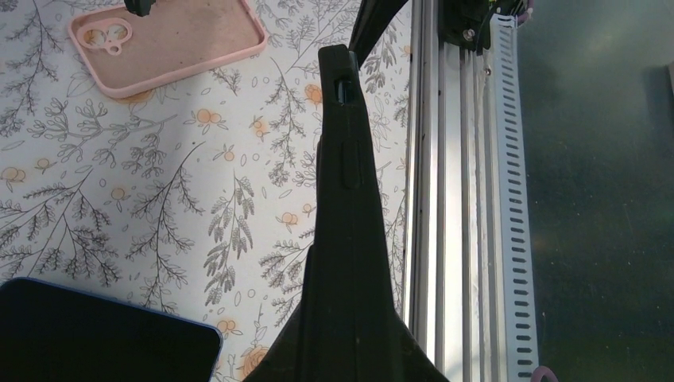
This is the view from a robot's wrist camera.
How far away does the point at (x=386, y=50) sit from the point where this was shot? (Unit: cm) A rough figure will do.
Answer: around 39 centimeters
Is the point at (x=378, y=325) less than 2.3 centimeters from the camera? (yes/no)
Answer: no
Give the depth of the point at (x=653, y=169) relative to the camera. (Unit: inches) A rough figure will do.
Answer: around 19 inches
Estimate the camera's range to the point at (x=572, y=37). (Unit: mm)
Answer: around 500 millimeters
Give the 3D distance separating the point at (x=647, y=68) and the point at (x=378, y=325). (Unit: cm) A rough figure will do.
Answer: around 72 centimeters
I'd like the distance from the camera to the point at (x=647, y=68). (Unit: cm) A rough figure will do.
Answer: around 54 centimeters
